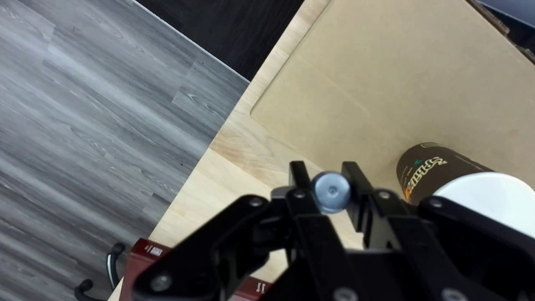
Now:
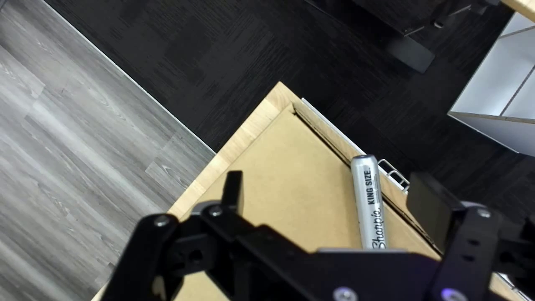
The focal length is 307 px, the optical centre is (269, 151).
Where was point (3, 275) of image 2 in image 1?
[58, 216]
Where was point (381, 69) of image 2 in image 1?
out of view
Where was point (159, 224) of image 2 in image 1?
on the gripper
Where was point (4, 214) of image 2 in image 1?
[46, 161]
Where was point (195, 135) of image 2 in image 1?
[216, 58]
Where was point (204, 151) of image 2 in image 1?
[227, 73]
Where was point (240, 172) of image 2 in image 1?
moved
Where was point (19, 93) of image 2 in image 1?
[31, 37]
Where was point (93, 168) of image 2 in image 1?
[121, 105]
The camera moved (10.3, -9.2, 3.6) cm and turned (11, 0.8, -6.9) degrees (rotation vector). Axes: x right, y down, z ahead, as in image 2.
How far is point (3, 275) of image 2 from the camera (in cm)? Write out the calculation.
In image 1: (58, 216)
Lens distortion: small
Without the rotation = (58, 216) rotated by (-11, -0.8, 6.9) degrees = (30, 253)
Disparity in x = 30 - 3 = 27 px
Pixels from centre = 30 - 269 = -239 px
Depth = (focal length * move right - pixels from centre * move ahead) / disparity = (307 * 10.3 - (-239) * 3.6) / 27 = (3162.1 - (-860.4)) / 27 = 4022.5 / 27 = 149.0 cm
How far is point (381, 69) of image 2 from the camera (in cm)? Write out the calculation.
In image 1: out of view, so can't triangulate
Estimated depth ~ 114.0 cm
